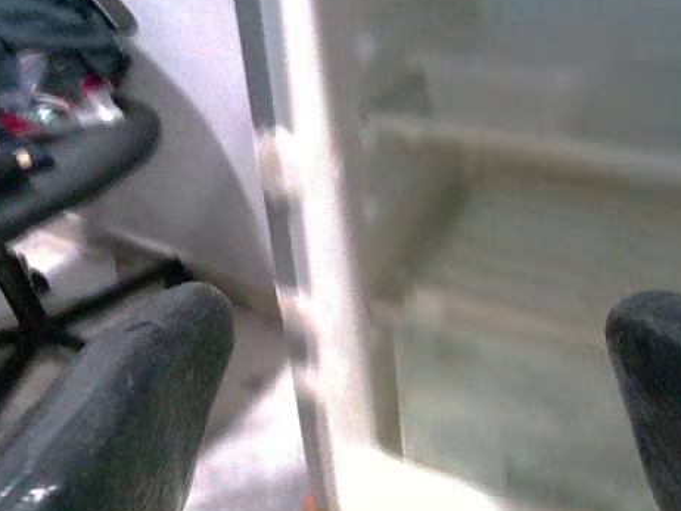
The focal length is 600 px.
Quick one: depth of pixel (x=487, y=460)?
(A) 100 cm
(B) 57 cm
B
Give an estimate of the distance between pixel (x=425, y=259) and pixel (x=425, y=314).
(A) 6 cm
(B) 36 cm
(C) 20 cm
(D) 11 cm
A
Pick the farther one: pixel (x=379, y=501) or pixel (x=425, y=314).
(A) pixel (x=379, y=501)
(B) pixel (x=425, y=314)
A
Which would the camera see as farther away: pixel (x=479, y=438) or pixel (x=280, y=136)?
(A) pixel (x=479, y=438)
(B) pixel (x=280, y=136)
A
